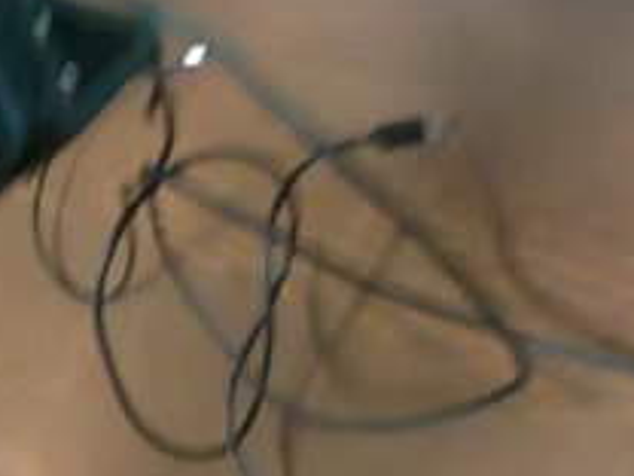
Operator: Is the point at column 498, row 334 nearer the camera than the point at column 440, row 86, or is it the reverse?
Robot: The point at column 498, row 334
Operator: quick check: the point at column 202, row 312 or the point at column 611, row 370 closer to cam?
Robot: The point at column 611, row 370
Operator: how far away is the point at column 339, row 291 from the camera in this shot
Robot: 55.5 centimetres
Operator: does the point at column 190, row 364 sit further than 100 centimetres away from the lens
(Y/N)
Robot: N
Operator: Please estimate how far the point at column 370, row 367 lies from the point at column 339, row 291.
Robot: 5.2 centimetres
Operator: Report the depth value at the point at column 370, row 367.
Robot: 52.1 centimetres
